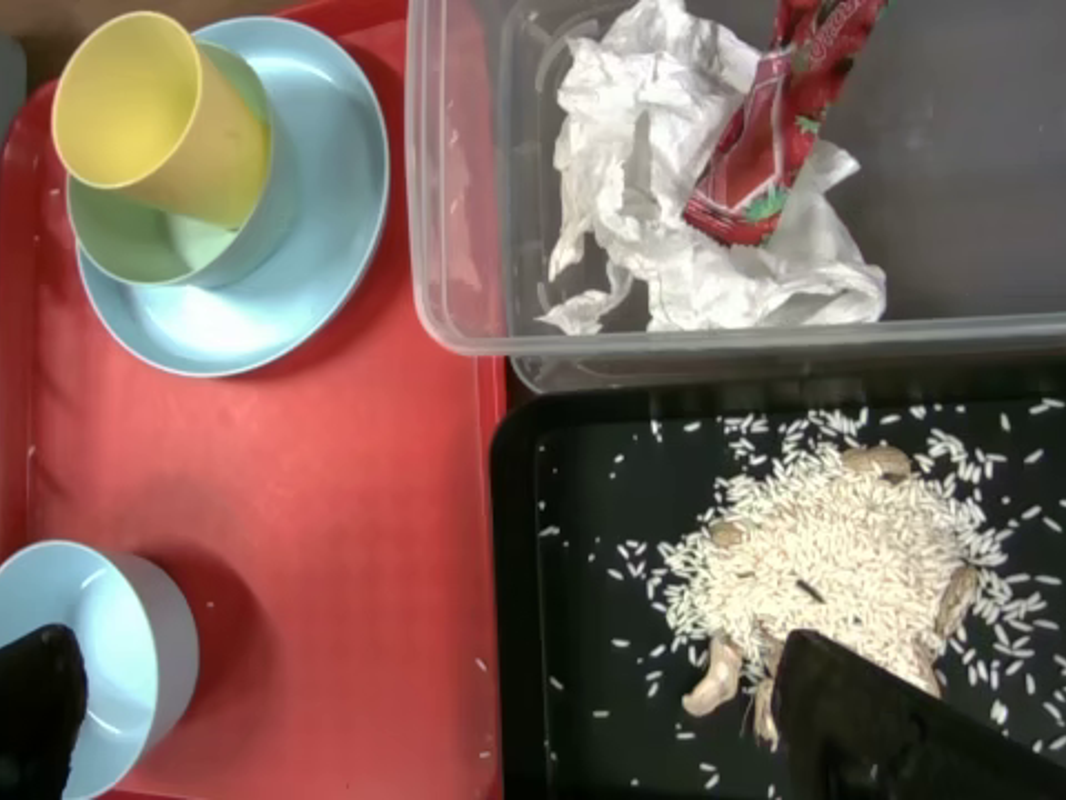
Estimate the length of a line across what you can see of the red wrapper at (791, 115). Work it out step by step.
Physical span ≈ 2.8 cm
Opposite edges: (747, 94), (817, 128)
Span in pixels = √((817 - 747)² + (128 - 94)²) = 78 px
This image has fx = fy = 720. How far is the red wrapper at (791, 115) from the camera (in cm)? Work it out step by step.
Distance = focal length × physical span / span in pixels = 720 × 2.8 / 78 = 25.8 cm
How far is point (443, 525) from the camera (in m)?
0.323
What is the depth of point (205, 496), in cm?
36.8
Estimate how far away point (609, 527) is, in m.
0.298
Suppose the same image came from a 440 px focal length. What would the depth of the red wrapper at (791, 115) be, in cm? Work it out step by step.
Distance = focal length × physical span / span in pixels = 440 × 2.8 / 78 = 15.8 cm
